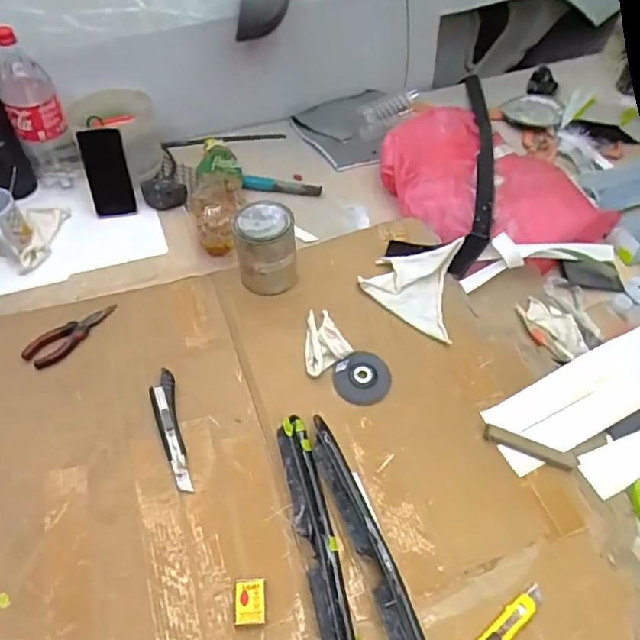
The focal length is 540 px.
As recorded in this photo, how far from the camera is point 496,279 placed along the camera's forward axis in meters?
0.99

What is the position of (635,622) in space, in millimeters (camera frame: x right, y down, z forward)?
(402, 387, 687)

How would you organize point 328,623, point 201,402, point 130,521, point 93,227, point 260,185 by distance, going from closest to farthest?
point 328,623
point 130,521
point 201,402
point 93,227
point 260,185

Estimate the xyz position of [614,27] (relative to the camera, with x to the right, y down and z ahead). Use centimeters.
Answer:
(83.8, -83.3, 153.0)

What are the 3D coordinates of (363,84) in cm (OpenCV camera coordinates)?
(11.5, -63.0, 143.7)

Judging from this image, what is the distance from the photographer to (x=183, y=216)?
111.5 cm

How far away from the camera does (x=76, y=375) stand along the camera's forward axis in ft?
2.78

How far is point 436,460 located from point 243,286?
44.2 cm

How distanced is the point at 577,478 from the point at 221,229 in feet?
2.36

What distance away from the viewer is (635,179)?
1.20 metres

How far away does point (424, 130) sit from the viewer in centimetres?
119.6

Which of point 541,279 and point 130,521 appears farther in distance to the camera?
point 541,279

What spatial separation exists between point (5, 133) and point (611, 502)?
1193 mm

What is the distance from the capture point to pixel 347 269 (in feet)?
3.17

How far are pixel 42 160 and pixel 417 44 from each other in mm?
958

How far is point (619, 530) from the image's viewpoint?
2.496 ft

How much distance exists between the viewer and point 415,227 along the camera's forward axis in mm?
1032

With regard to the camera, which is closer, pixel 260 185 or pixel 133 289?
pixel 133 289

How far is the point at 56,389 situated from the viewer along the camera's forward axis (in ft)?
2.73

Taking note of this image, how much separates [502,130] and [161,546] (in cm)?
115.8

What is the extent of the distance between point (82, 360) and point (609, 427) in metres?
0.84

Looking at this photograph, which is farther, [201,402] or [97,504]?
[201,402]

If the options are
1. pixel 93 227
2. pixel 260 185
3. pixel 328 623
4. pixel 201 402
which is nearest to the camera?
pixel 328 623
